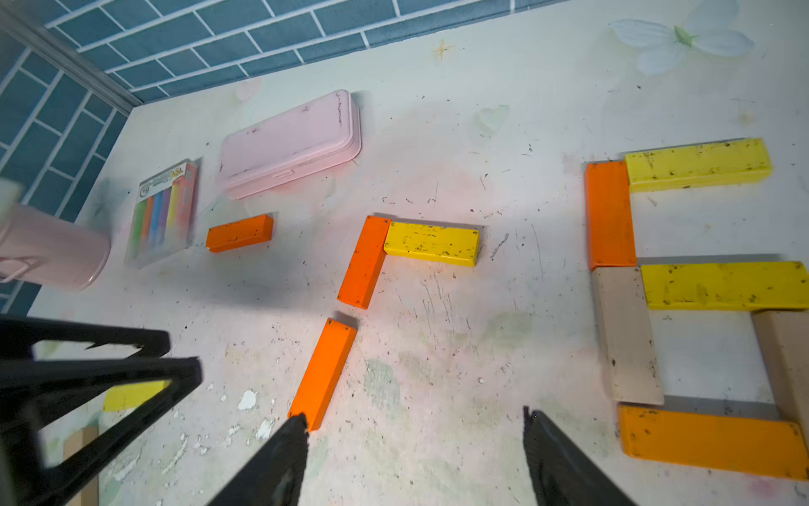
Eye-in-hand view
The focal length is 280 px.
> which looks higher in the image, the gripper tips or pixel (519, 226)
In the image, pixel (519, 226) appears higher than the gripper tips.
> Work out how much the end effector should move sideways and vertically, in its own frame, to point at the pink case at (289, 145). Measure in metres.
You'd move 0.152 metres to the left and 0.051 metres up.
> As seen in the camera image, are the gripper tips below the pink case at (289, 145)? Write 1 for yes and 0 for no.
1.
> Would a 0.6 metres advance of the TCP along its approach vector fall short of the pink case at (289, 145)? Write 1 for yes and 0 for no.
0
